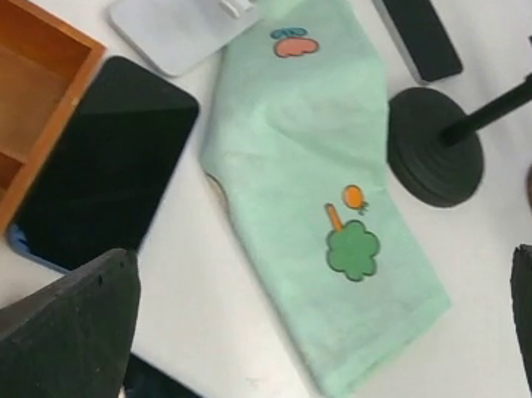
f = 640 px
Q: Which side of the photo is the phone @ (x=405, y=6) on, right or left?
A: Right.
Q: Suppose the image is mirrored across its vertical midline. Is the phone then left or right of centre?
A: Left.
